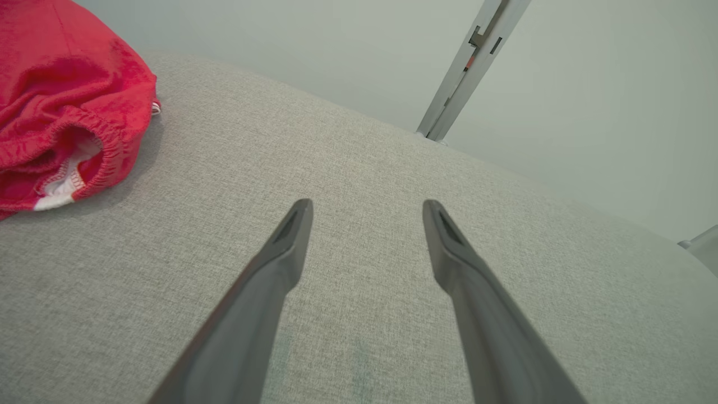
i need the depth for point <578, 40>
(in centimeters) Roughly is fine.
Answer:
around 53 centimeters
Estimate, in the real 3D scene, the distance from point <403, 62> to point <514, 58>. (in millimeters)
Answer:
around 233 millimeters
